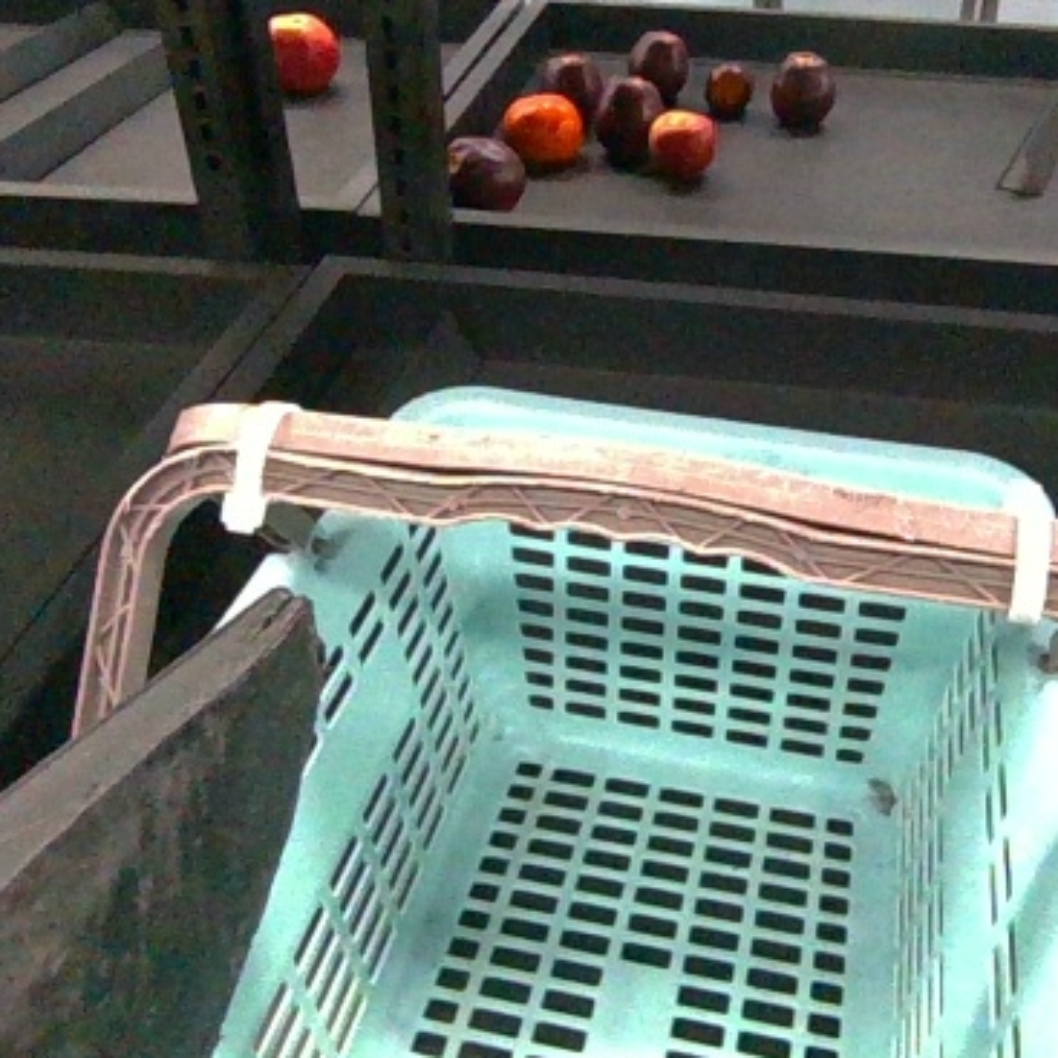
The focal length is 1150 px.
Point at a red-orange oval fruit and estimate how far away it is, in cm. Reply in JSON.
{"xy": [543, 125], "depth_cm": 133.3}
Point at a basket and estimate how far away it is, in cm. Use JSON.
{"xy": [664, 785], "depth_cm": 58.3}
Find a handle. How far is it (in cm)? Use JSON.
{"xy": [831, 534], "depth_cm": 28.8}
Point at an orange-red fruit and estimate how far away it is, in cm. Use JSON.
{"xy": [684, 139], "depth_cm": 128.2}
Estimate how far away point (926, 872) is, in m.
0.483
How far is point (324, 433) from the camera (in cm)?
31.7
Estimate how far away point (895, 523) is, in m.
0.286
